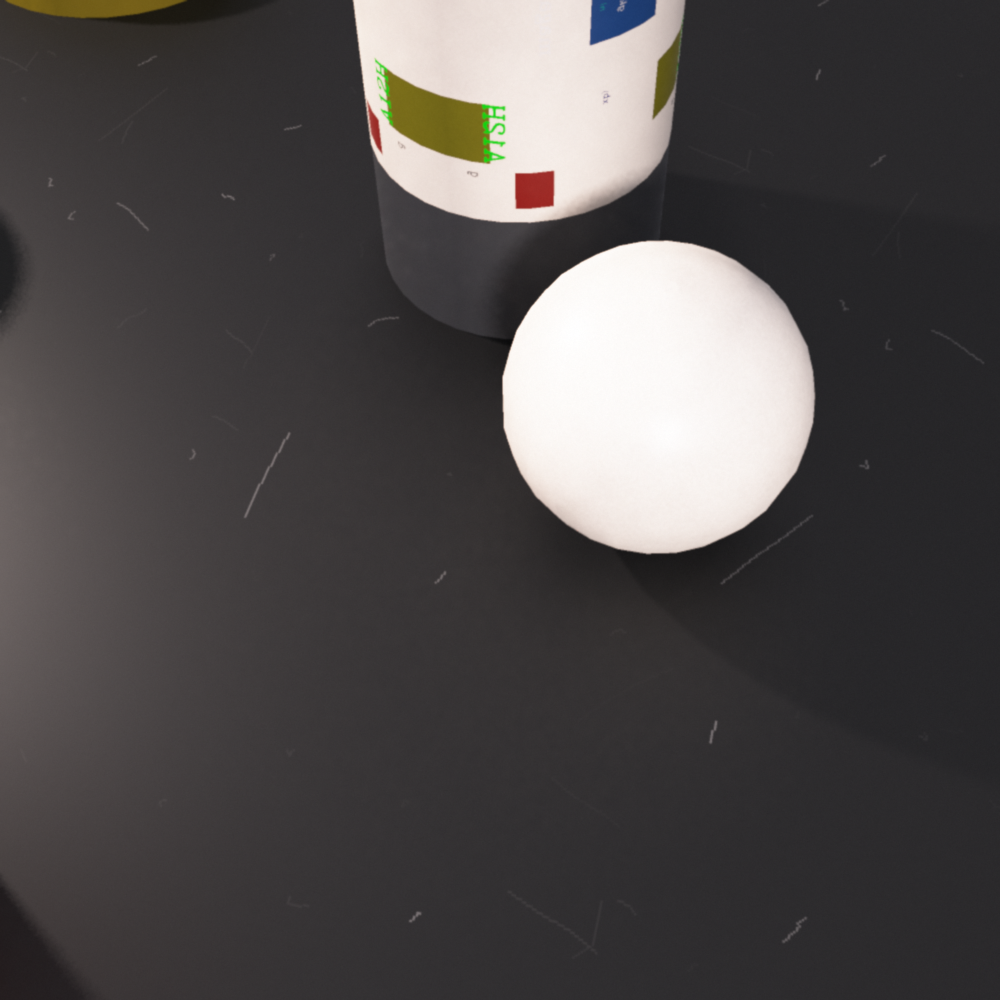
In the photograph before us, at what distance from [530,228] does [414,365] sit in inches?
1.93

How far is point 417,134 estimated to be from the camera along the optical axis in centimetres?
29.2

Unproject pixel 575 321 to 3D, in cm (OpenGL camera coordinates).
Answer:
(1.5, 3.5, -25.4)

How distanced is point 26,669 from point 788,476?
16.9 centimetres

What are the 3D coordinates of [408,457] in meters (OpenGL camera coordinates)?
(-0.022, 0.010, -0.313)

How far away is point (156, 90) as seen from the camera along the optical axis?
400mm

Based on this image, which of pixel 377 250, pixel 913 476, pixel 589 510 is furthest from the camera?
pixel 377 250

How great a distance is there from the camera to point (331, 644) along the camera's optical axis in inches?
11.12

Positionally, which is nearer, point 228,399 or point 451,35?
point 451,35

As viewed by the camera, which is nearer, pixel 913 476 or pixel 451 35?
pixel 451 35

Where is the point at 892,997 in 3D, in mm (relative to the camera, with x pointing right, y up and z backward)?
(72, -91, -236)

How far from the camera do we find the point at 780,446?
0.840 feet

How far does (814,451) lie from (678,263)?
7.7 centimetres

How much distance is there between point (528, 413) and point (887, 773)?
10.4 cm

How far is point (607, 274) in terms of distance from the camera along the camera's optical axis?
0.847ft

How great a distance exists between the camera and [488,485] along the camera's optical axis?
0.307 meters

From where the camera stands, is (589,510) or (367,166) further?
(367,166)

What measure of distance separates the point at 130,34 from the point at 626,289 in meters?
0.245

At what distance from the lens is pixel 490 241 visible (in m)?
0.309

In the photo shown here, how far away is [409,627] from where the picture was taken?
285 millimetres

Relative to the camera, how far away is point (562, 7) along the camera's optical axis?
0.258m

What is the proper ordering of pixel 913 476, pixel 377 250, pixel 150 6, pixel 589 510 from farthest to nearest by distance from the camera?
pixel 150 6, pixel 377 250, pixel 913 476, pixel 589 510
